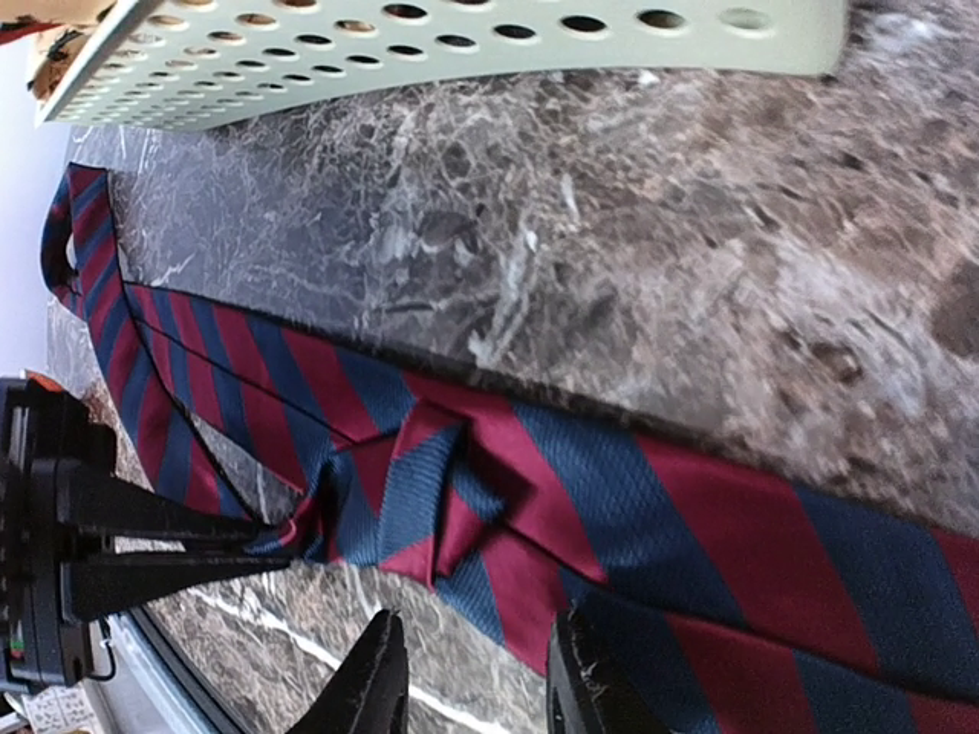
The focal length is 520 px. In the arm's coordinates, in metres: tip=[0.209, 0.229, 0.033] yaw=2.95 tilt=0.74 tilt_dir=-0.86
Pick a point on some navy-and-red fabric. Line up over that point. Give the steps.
Navy-and-red fabric: pixel (759, 603)
Going straight down, the gripper lands at: (528, 598)
Gap right in the picture ≈ 0.049 m
Gap up in the picture ≈ 0.008 m
Picture right, in the arm's axes = (cos(yaw), sin(yaw)) = (cos(2.95), sin(2.95)) = (-0.982, 0.190)
Picture up, in the arm's axes = (-sin(yaw), cos(yaw)) = (-0.190, -0.982)
Move = gap right · picture right + gap up · picture up = 0.049 · (-0.982, 0.190) + 0.008 · (-0.190, -0.982) = (-0.050, 0.001) m
New position = tip + move = (0.209, 0.229) + (-0.050, 0.001) = (0.159, 0.230) m
Distance to move = √((-0.050)² + 0.001²) = 0.050 m
Lined up before moving (within 0.02 m)? 0.050 ≥ 0.02, so no
